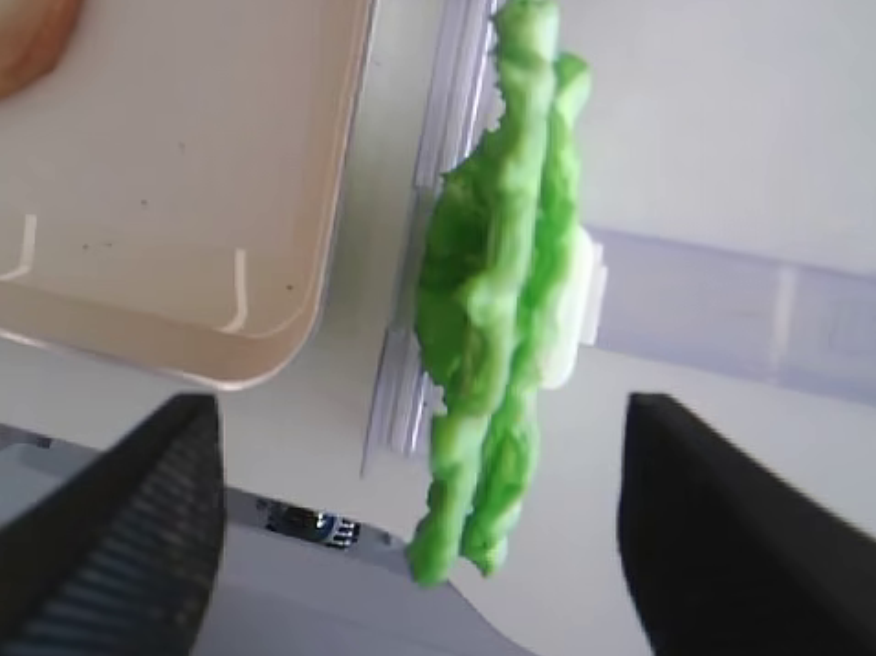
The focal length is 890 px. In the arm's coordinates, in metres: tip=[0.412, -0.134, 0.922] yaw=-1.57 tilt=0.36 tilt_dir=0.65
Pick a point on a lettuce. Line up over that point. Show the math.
Lettuce: at (503, 317)
Spot straight below the gripper: (446, 416)
Offset right in the image: about 0.009 m
Offset up in the image: about 0.016 m
Image right, in the arm's axes = (cos(yaw), sin(yaw)) = (cos(-1.57), sin(-1.57)) = (0.001, -1.000)
Image up, in the arm's axes = (-sin(yaw), cos(yaw)) = (1.000, 0.001)
Move = offset right * image right + offset up * image up = 0.009 * (0.001, -1.000) + 0.016 * (1.000, 0.001) = (0.016, -0.009) m
New position = tip + move = (0.412, -0.134) + (0.016, -0.009) = (0.428, -0.143) m
Distance to move = sqrt(0.016^2 + (-0.009)^2) = 0.018 m
Already lined up (within 0.02 m)? 0.018 < 0.02, so yes
